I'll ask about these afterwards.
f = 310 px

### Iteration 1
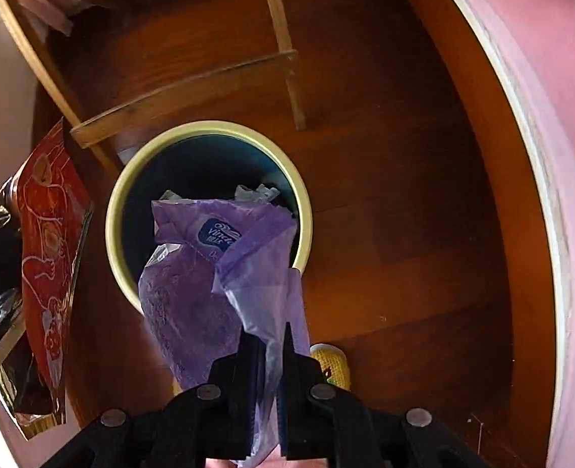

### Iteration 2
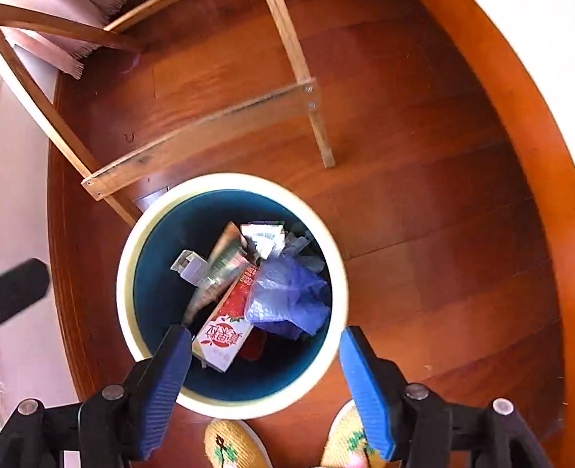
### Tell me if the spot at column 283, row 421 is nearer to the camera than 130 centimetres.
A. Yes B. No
A. Yes

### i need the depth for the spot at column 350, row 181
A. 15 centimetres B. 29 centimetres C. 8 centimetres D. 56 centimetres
D. 56 centimetres

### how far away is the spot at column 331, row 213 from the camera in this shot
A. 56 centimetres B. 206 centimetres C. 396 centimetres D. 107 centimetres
A. 56 centimetres

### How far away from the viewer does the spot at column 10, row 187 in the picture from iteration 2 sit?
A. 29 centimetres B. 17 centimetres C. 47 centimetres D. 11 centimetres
C. 47 centimetres

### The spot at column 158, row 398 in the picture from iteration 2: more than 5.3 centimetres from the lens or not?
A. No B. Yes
B. Yes

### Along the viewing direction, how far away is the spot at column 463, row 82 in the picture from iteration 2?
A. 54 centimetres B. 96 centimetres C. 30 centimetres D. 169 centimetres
A. 54 centimetres

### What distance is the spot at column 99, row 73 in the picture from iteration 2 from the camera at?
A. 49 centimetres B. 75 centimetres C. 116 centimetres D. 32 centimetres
B. 75 centimetres

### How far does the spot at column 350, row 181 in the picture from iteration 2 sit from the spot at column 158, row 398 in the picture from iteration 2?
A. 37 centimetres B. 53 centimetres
B. 53 centimetres

